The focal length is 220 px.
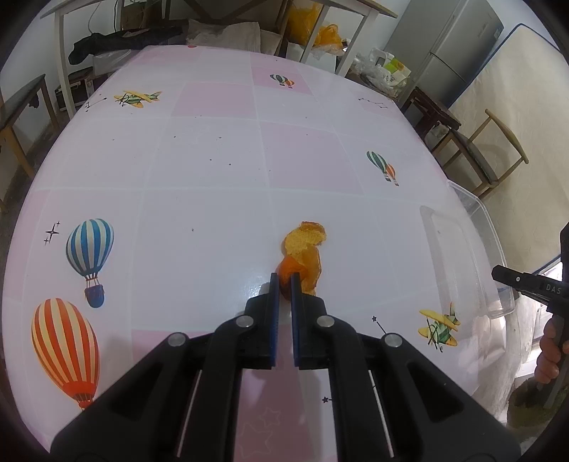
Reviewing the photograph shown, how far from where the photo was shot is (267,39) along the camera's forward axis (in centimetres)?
86.9

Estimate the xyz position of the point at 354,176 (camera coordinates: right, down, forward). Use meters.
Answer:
(0.069, -0.051, 0.211)

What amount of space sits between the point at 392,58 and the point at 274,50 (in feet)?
3.668

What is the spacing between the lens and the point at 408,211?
8.38 inches

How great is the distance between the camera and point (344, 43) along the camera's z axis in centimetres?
126.3

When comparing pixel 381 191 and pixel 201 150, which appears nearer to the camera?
pixel 201 150

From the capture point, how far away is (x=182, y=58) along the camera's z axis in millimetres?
280

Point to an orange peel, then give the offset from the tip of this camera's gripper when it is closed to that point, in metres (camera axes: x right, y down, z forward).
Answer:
(302,254), offset (0.011, -0.017, 0.009)

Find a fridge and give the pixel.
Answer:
(452, 46)

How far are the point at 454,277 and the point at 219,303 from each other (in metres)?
0.235

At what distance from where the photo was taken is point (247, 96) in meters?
0.241

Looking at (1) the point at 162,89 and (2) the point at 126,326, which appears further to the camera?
(1) the point at 162,89

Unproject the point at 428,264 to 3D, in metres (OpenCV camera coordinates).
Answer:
(0.142, 0.037, 0.183)

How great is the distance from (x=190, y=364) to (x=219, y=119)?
21.5 centimetres

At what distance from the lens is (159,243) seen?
12.2 cm

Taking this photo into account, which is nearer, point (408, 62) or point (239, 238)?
point (239, 238)

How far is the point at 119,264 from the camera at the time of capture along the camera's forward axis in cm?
10.5

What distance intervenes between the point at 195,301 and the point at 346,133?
0.253 metres

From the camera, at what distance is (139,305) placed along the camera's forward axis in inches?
3.90
